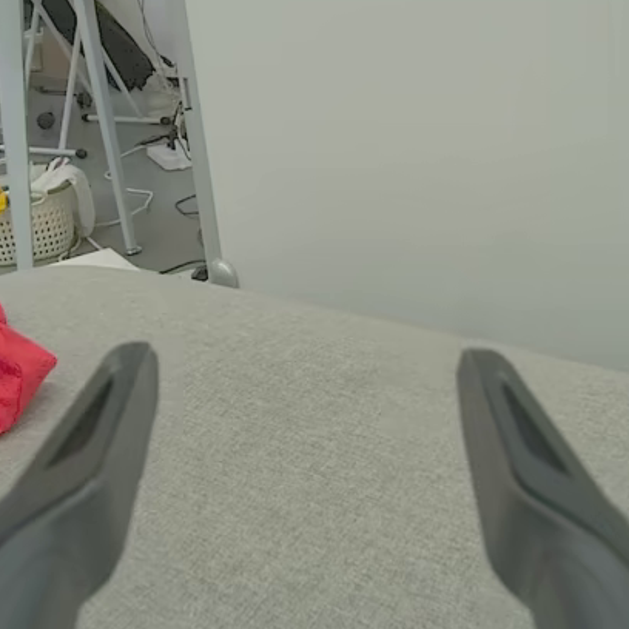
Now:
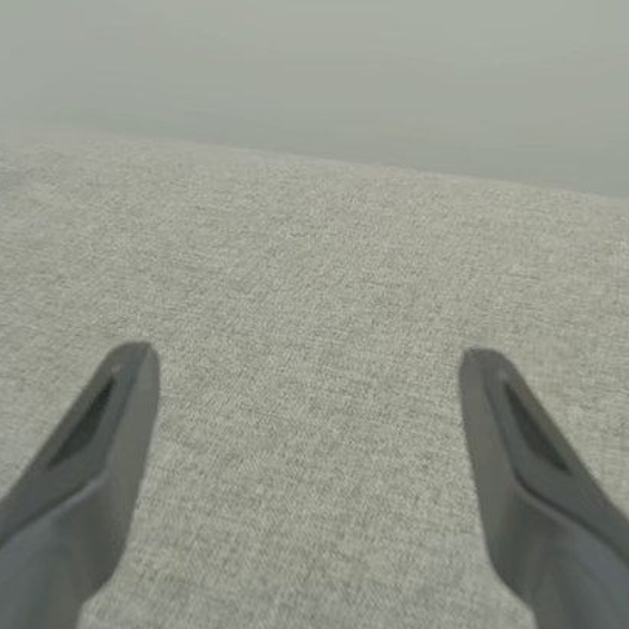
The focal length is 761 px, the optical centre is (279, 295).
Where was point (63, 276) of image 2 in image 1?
[446, 476]
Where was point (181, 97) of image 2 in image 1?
[433, 274]
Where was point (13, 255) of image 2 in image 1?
[398, 451]
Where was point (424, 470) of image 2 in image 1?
out of view
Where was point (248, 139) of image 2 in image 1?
[493, 314]
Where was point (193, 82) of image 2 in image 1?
[446, 262]
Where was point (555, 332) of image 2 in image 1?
out of view
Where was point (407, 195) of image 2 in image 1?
out of view
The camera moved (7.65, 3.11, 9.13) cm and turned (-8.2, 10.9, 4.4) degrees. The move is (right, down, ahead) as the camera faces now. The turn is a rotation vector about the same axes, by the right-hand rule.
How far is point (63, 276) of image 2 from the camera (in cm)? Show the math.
Same point in image 1: (446, 476)
Lens distortion: small
With the camera's turn undone = (446, 476) rotated by (8.2, -10.9, -4.4) degrees = (305, 354)
Disparity in x = 305 - 63 = 242 px
Pixels from centre = 305 - 279 = 26 px
Depth = (focal length · move right - pixels from centre · move ahead) / disparity = (761 · 7.65 - 26 · 9.13) / 242 = (5821.65 - 237.38) / 242 = 5584.27 / 242 = 23.1 cm
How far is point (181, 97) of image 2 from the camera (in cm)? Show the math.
Same point in image 1: (433, 274)
Lens distortion: small
With the camera's turn undone = (433, 274) rotated by (8.2, -10.9, -4.4) degrees = (281, 159)
Disparity in x = 281 - 181 = 100 px
Pixels from centre = 281 - 279 = 2 px
Depth = (focal length · move right - pixels from centre · move ahead) / disparity = (761 · 7.65 - 2 · 9.13) / 100 = (5821.65 - 18.26) / 100 = 5803.39 / 100 = 58.0 cm
